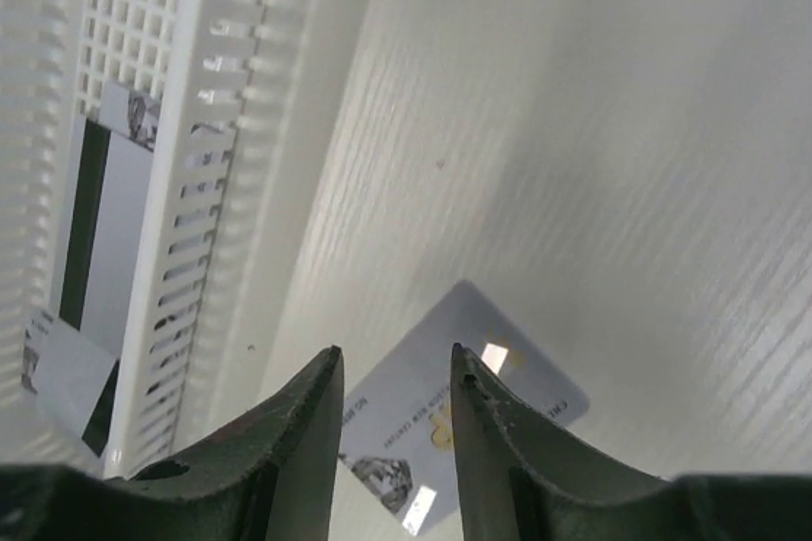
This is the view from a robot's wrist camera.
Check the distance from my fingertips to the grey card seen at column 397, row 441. 0.06 meters.
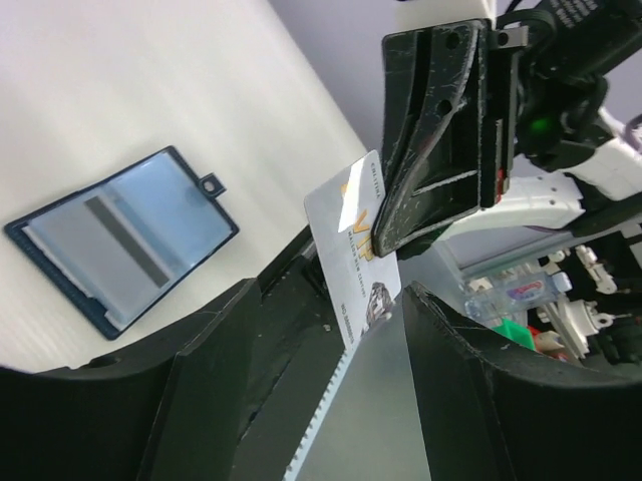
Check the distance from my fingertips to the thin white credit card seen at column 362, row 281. 0.04 meters.
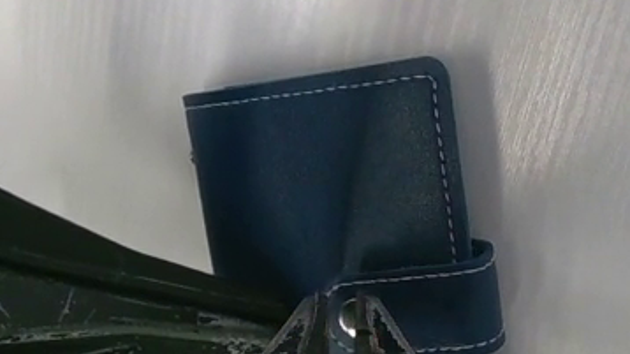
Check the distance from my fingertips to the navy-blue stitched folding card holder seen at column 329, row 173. 0.03 meters.
